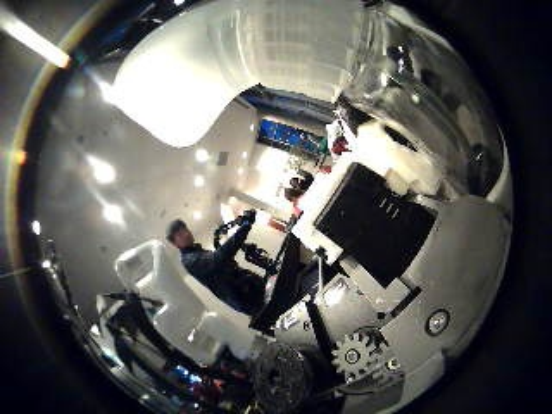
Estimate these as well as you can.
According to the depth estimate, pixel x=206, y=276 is 0.85 m from the camera.
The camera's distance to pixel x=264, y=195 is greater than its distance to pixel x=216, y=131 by 2.41 m.
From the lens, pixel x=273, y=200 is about 6.39 m away.
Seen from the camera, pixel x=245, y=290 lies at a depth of 0.82 m.
